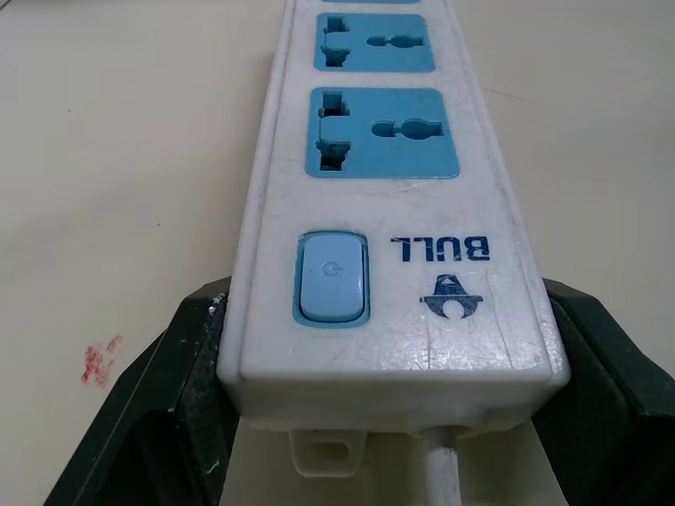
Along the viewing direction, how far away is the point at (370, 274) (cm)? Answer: 7.3 cm
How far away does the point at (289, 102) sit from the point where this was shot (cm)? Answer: 10.3 cm
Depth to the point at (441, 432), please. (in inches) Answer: 2.8 in
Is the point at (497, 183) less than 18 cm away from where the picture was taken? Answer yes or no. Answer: Yes
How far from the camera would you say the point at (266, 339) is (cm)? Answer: 6.7 cm
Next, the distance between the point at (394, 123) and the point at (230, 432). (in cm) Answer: 7.3 cm
